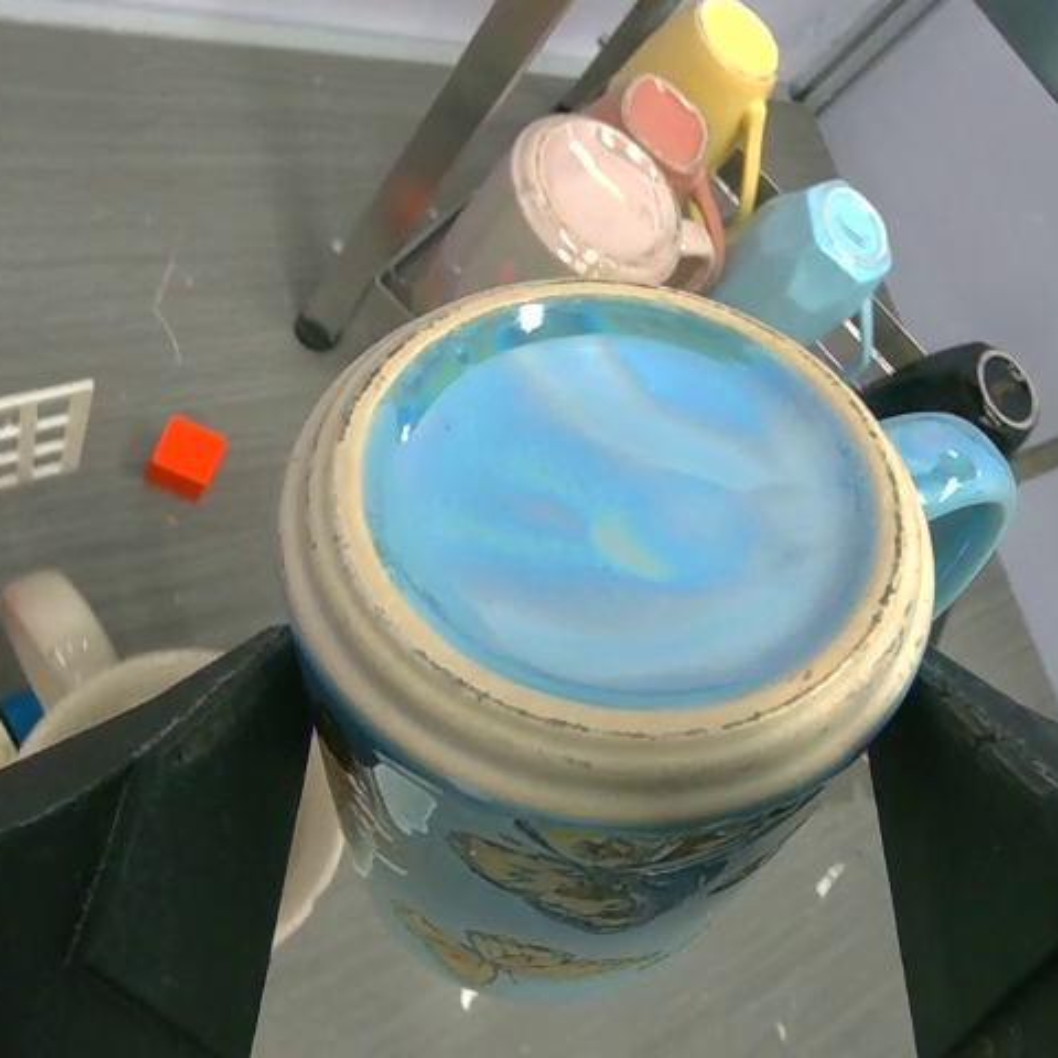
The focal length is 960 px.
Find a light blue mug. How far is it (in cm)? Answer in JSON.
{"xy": [631, 552], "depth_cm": 11.1}
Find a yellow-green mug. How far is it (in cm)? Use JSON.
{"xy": [708, 49], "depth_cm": 49.3}
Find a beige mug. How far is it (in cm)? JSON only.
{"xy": [91, 684], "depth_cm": 26.9}
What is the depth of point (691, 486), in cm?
11.8
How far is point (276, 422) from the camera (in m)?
0.469
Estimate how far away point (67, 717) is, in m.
0.263
